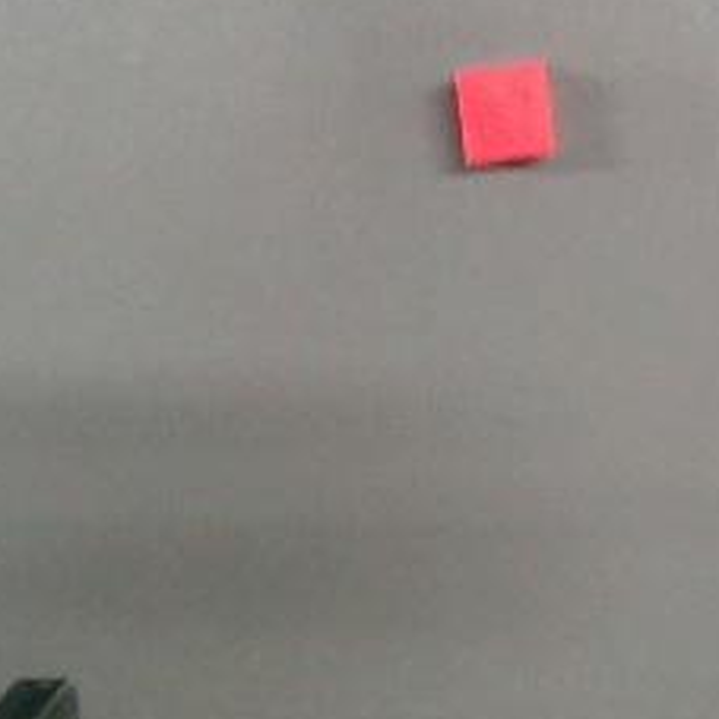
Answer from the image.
<question>Please check if the matte red cube at (505, 102)'s width goes beyond 7.4 centimeters. Yes or no?</question>
<answer>no</answer>
<question>The matte red cube at (505, 102) is how far from the camera?</question>
<answer>49.1 centimeters</answer>
